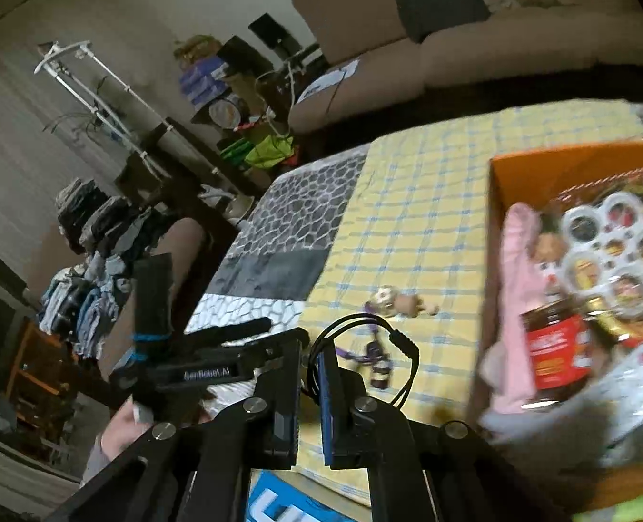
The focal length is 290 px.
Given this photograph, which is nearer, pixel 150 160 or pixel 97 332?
pixel 97 332

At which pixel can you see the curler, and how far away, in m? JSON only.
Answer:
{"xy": [376, 366], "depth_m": 0.290}

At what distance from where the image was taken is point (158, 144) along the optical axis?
1410 millimetres

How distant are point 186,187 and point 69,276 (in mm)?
599

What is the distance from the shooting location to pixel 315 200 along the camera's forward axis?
570mm

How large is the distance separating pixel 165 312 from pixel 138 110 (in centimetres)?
161.8

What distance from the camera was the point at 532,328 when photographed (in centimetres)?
15.4

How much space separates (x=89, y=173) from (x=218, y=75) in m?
1.011

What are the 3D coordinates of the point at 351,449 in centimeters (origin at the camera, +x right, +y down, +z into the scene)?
(0.8, 4.8, 6.4)

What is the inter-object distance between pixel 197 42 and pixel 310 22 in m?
0.872

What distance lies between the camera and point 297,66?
1.307 meters

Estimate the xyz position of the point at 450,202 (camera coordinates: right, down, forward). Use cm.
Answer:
(17.2, -7.9, 36.0)

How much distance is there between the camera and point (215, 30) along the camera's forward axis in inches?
57.37

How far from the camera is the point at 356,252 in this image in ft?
1.350

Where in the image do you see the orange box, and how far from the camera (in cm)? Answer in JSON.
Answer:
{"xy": [547, 166], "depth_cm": 20.4}

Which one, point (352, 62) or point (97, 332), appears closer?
point (97, 332)

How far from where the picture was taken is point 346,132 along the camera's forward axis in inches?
43.27

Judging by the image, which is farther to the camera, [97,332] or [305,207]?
[97,332]

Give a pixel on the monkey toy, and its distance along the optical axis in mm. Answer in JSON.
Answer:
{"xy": [404, 302], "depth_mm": 301}

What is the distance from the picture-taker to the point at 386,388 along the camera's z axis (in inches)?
10.59
